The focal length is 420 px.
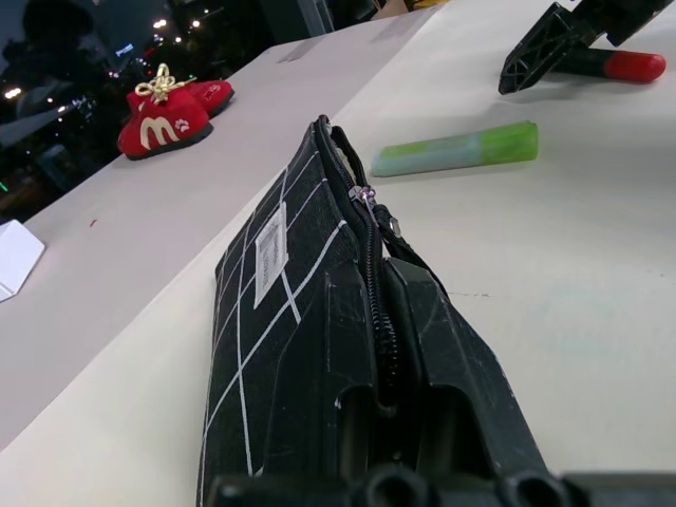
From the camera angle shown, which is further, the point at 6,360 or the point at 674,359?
the point at 6,360

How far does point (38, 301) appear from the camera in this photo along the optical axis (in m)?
0.36

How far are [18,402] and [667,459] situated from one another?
0.33m

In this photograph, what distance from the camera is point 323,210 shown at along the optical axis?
14.9cm

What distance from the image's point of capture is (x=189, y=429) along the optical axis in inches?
7.66

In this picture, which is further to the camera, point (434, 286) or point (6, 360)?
point (6, 360)

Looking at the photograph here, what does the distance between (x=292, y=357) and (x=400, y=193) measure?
224 mm

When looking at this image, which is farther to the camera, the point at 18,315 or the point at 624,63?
the point at 18,315

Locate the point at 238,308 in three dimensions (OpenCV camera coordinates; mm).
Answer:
(-44, 24, 182)

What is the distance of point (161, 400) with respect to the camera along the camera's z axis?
0.21 metres

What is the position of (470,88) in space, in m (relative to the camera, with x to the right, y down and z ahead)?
(0.115, -0.145, 0.359)

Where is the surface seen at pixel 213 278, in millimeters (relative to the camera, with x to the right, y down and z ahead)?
(-86, 16, 287)

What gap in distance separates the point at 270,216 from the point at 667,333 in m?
0.17

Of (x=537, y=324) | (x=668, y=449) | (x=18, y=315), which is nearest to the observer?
(x=668, y=449)

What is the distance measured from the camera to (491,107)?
32.0cm

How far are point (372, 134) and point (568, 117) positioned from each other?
6.01 inches

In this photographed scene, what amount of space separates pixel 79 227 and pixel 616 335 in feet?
1.68

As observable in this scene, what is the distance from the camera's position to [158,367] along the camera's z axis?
0.24 m

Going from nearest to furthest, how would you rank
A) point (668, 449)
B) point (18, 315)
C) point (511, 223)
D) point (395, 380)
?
point (395, 380), point (668, 449), point (511, 223), point (18, 315)

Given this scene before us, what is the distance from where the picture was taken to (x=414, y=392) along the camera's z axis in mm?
63

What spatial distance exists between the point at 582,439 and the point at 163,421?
0.18 metres

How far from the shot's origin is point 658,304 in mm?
156

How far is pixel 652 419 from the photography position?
0.423 ft
